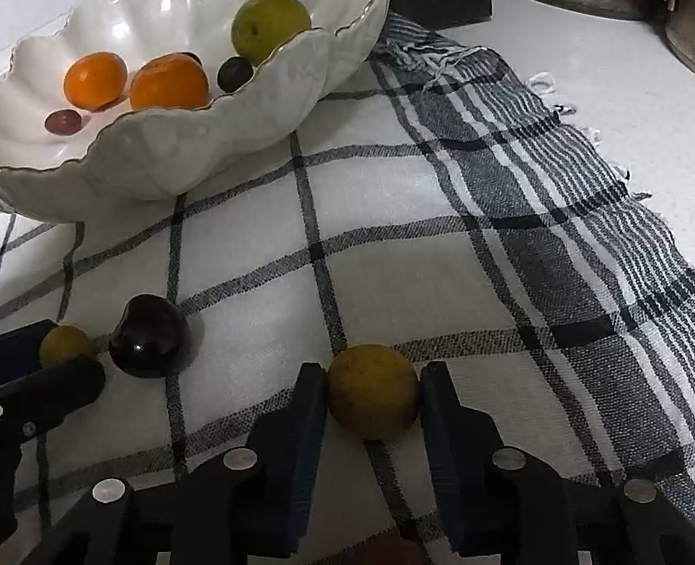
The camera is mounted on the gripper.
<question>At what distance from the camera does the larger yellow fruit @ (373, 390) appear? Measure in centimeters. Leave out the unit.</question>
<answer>11.4</answer>
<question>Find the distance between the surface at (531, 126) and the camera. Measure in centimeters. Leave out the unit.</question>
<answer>19.7</answer>
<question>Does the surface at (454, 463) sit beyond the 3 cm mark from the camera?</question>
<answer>Yes</answer>
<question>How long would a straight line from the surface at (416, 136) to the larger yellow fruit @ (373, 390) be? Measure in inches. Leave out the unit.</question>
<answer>5.3</answer>
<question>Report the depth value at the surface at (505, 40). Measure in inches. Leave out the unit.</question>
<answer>10.3</answer>
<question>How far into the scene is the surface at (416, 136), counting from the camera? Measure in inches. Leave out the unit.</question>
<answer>8.0</answer>
